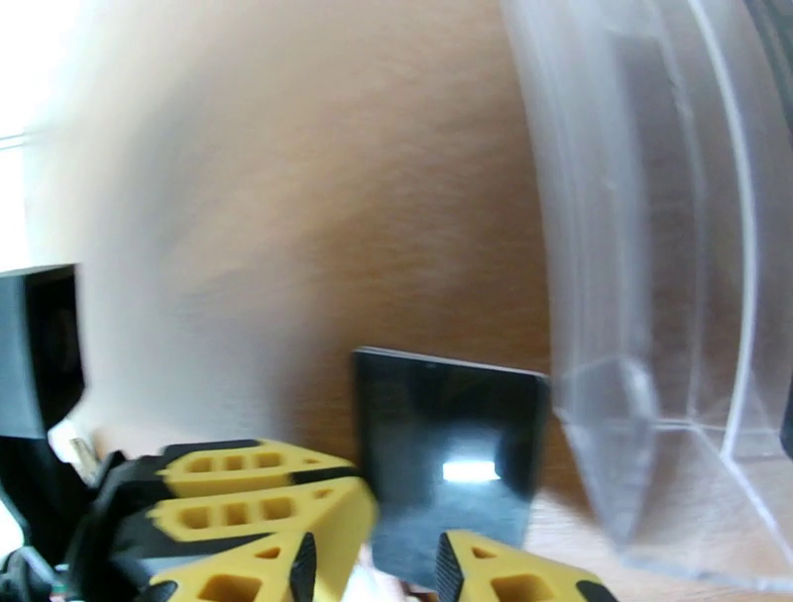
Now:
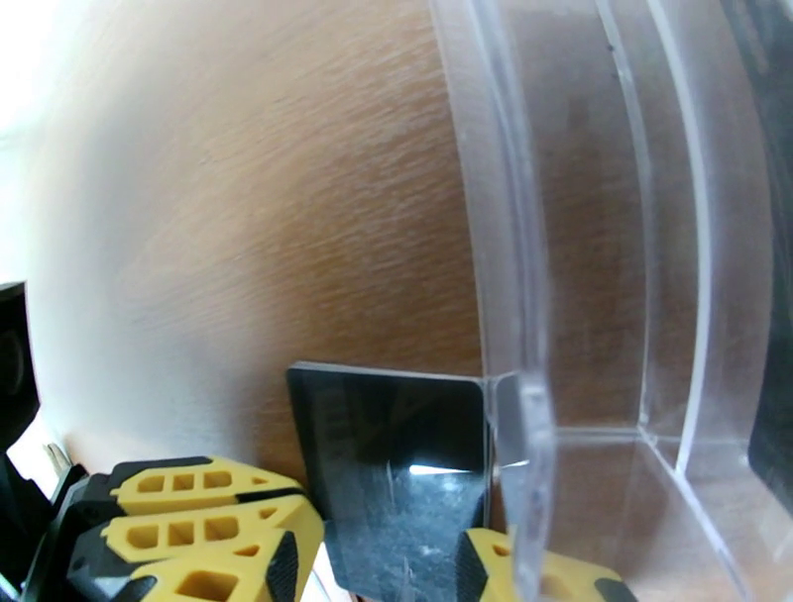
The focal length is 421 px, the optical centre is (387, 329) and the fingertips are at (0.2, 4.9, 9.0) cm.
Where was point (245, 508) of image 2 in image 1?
[299, 489]
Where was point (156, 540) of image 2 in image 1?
[209, 520]
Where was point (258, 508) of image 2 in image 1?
[312, 489]
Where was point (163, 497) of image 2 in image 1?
[216, 476]
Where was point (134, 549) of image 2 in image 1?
[188, 528]
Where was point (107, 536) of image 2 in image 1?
[154, 517]
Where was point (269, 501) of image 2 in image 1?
[322, 483]
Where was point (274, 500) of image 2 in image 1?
[327, 482]
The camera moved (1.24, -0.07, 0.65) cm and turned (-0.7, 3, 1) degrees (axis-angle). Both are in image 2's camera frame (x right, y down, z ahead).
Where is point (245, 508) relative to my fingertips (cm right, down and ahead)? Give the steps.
Match in image 1: (299, 489)
Lens distortion: too large to triangulate
Depth: about 10.0 cm
Right of the camera: about -3.8 cm
Down from the camera: about 4.8 cm
Offset = (right, down, depth) - fingertips = (-3.8, 4.8, 10.0) - (0.2, 4.9, 9.0) = (-4.0, -0.1, 1.0) cm
Would closing now pinch that exact spot? maybe
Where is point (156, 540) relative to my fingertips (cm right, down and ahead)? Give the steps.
Match in image 1: (209, 520)
Lens distortion: too large to triangulate
Depth: about 8.6 cm
Right of the camera: about -6.1 cm
Down from the camera: about 5.5 cm
Offset = (right, down, depth) - fingertips = (-6.1, 5.5, 8.6) - (0.2, 4.9, 9.0) = (-6.3, 0.6, -0.4) cm
Would closing now pinch that exact spot? no
